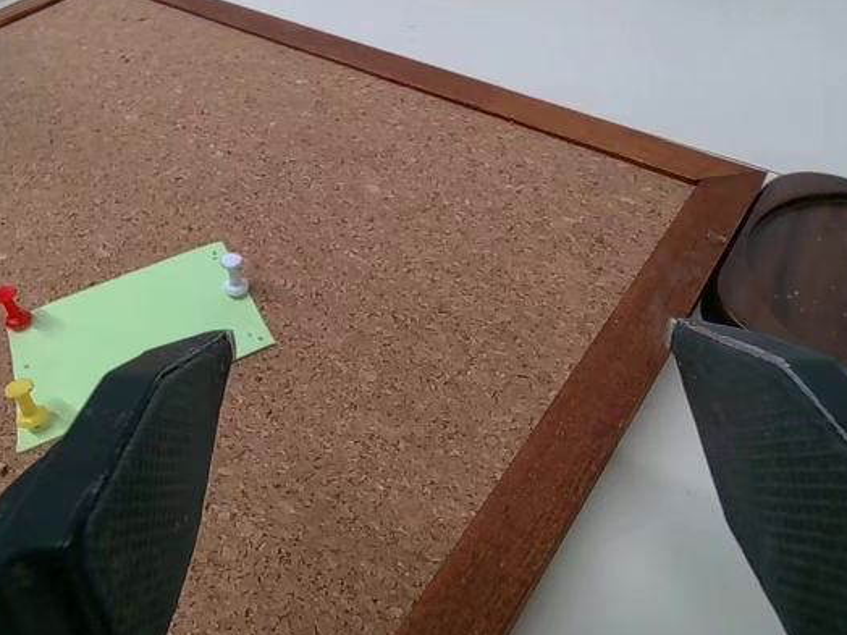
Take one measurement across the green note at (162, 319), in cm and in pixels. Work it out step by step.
Real size ~ 7.2 cm
Opposite edges: (14, 380), (248, 285)
Size in pixels = sqrt((248 - 14)**2 + (380 - 285)**2) = 253 px
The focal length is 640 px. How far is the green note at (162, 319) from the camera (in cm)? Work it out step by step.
Depth = focal length * real size / size in pixels = 640 * 7.2 / 253 = 18.2 cm
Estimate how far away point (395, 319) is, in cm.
19.0
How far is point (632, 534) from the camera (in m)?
0.145
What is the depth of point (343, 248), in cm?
21.2
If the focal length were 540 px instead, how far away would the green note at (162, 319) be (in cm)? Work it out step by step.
Depth = focal length * real size / size in pixels = 540 * 7.2 / 253 = 15.4 cm
